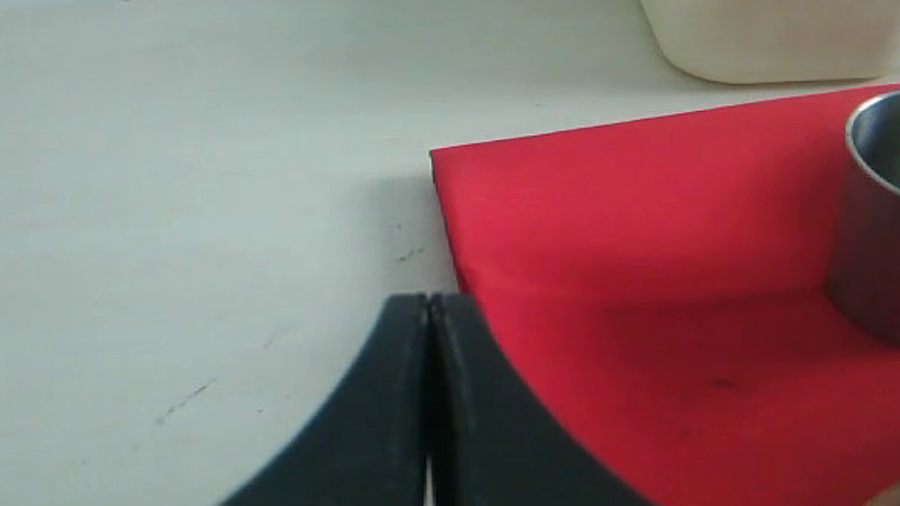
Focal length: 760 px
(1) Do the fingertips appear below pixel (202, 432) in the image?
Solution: no
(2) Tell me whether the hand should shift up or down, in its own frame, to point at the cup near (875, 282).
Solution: down
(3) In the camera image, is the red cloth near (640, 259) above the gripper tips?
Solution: yes
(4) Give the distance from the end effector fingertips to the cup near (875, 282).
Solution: approximately 249 millimetres
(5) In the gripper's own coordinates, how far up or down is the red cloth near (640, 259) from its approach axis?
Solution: down 99 millimetres
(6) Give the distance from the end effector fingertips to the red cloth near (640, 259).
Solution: approximately 249 millimetres
